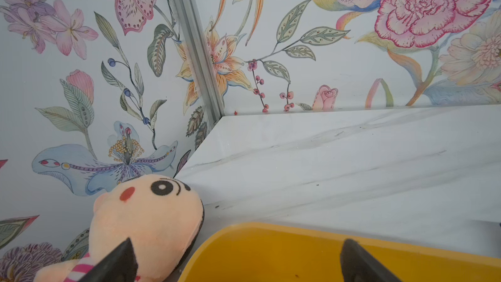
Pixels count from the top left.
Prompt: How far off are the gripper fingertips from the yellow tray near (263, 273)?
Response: 11.9cm

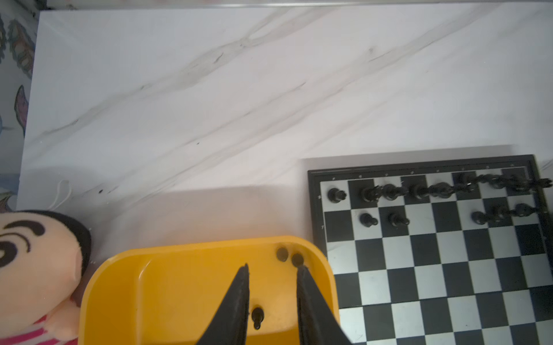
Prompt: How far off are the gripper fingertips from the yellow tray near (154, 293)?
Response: 23.1cm

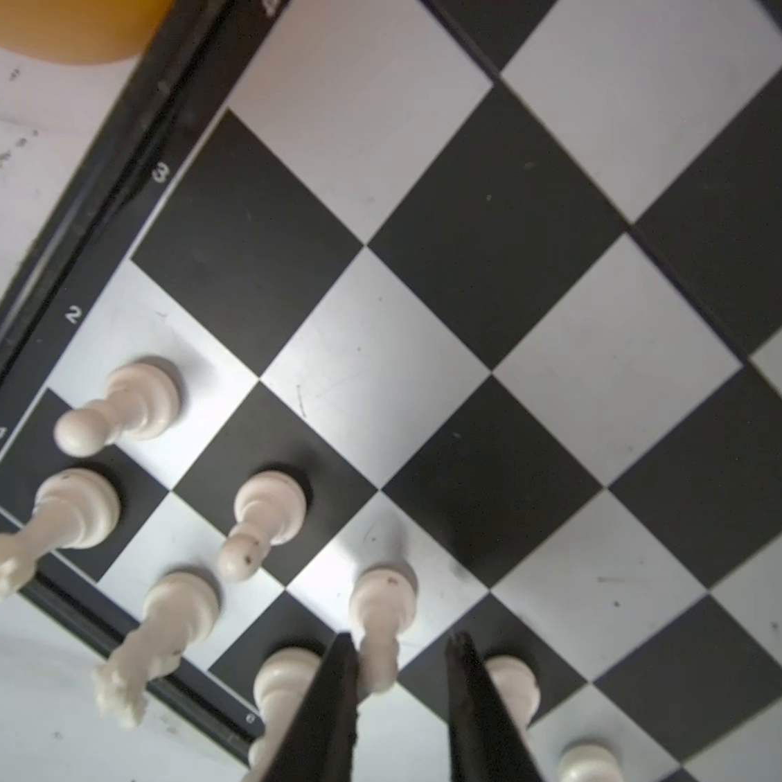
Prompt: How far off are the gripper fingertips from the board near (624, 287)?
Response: 8.4cm

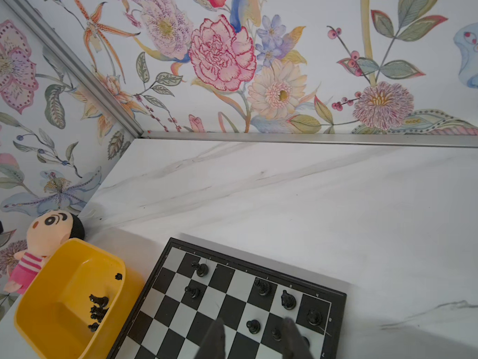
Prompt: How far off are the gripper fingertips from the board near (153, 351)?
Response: 32.5cm

